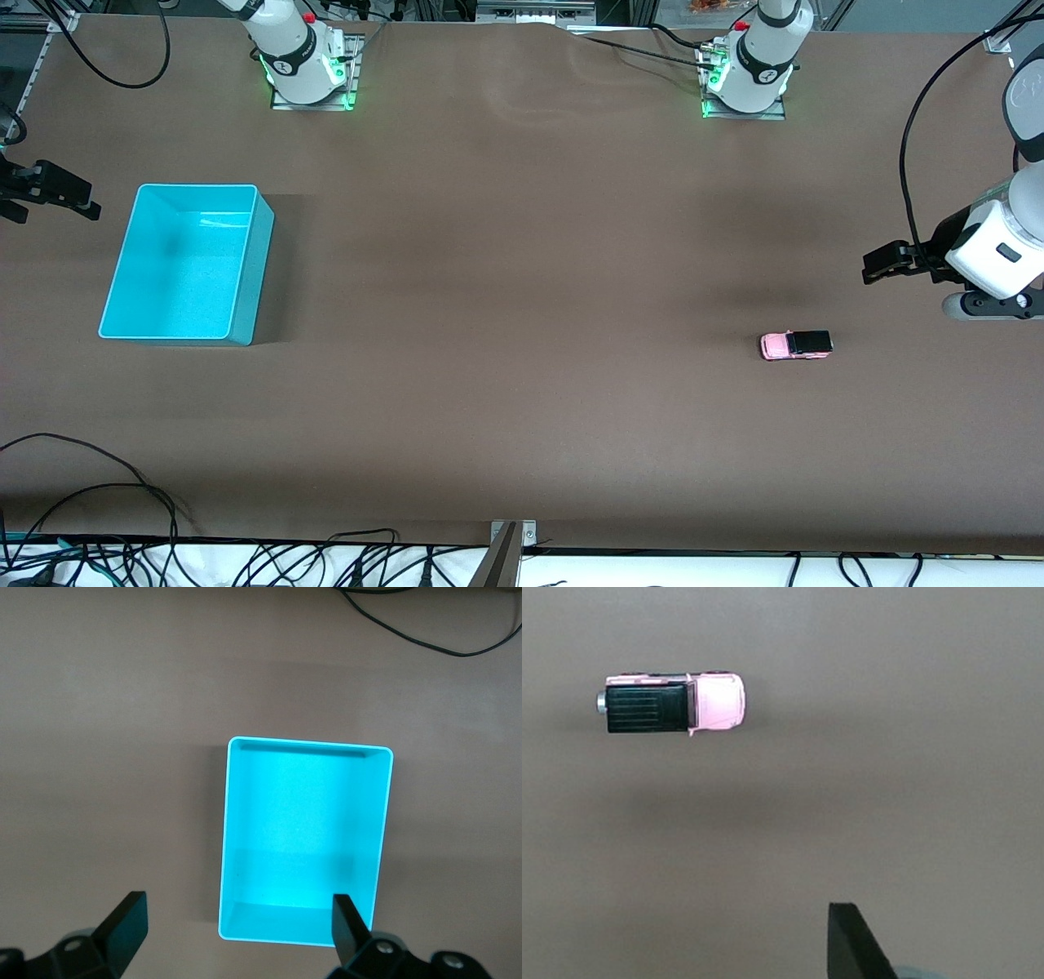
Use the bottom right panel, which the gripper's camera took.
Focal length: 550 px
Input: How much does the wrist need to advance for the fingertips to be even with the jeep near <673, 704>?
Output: About 24.9cm.
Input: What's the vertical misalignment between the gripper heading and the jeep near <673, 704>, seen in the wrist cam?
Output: About 4.4cm up.
